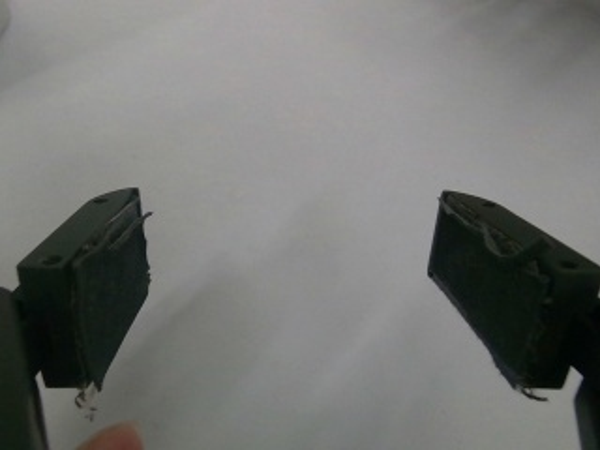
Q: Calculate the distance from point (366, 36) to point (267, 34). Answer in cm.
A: My estimate is 5.6 cm.
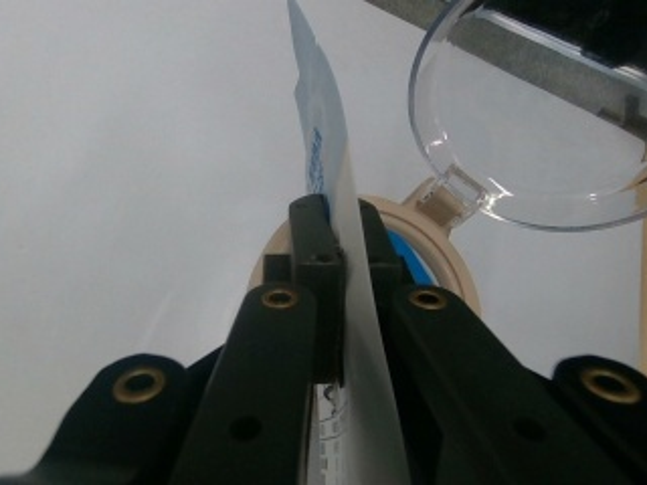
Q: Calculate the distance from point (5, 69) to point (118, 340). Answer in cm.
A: My estimate is 17.0 cm.
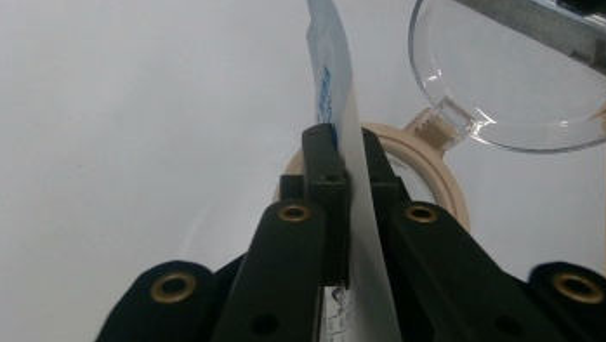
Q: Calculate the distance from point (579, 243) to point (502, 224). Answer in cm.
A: My estimate is 6.5 cm.
